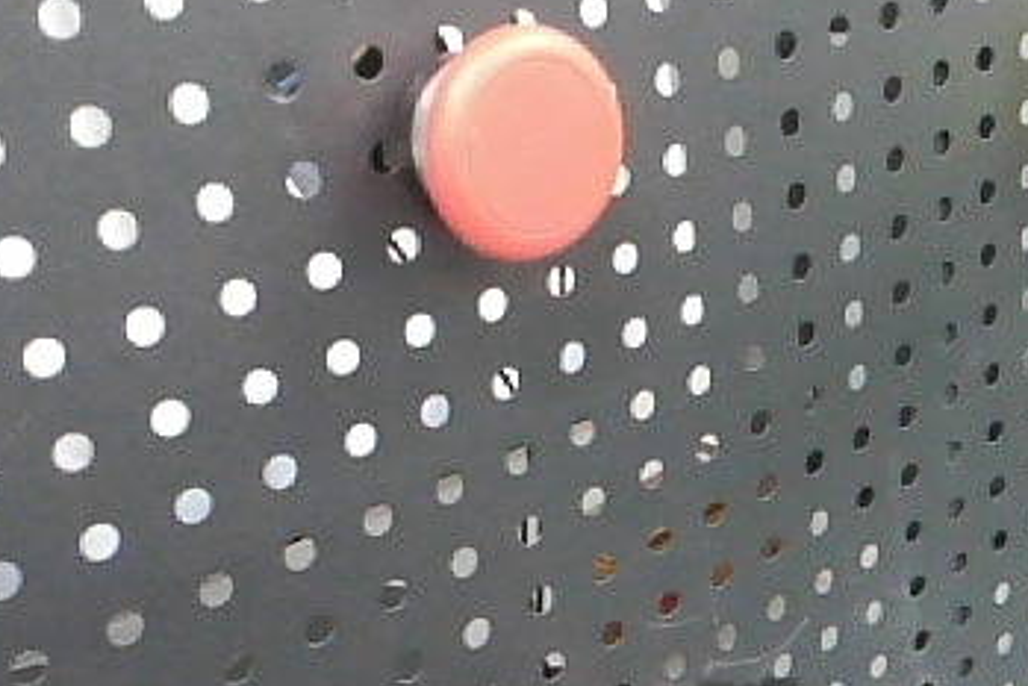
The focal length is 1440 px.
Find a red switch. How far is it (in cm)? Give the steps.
Location: (516, 133)
Endpoints: (472, 42), (573, 243)
Span in pixels = √((573 - 472)² + (243 - 42)²) = 225 px
Physical span ≈ 3.6 cm
Depth = focal length × physical span / span in pixels = 1440 × 3.6 / 225 = 23.0 cm
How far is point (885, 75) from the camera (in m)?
0.32
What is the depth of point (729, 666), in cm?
32.6
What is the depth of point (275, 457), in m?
0.24
